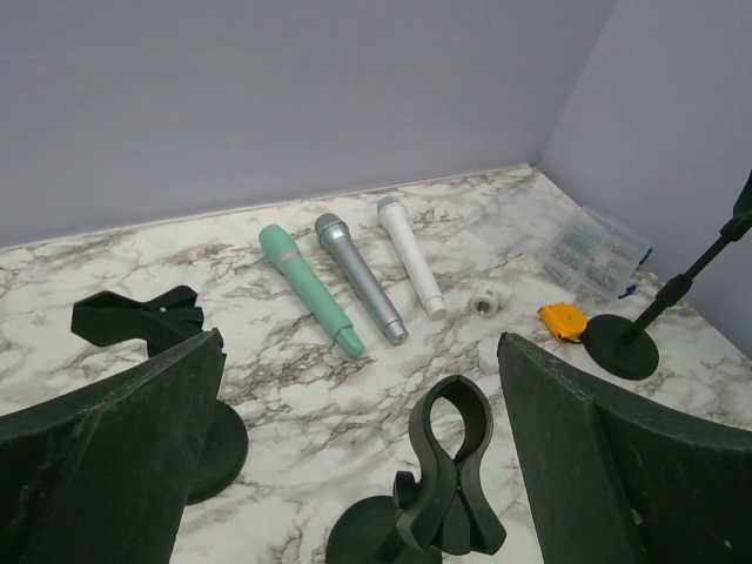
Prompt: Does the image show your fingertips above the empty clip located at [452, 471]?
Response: yes

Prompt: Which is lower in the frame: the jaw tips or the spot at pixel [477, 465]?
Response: the spot at pixel [477, 465]

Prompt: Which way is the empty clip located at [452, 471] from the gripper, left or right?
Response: right

